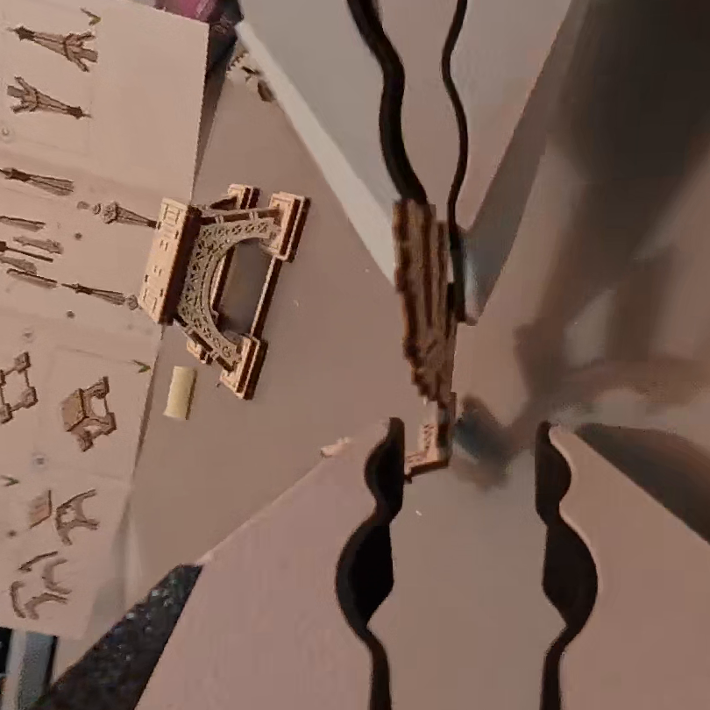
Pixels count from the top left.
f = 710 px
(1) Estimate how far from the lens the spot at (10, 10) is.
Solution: 44.2 cm
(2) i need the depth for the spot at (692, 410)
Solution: 12.5 cm
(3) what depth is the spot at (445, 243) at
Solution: 14.2 cm
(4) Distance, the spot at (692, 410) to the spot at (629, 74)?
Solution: 8.1 cm
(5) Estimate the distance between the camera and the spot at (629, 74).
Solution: 16.5 cm
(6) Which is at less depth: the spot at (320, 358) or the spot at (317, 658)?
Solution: the spot at (317, 658)
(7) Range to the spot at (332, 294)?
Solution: 26.5 cm
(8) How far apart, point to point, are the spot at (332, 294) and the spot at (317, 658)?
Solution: 19.5 cm
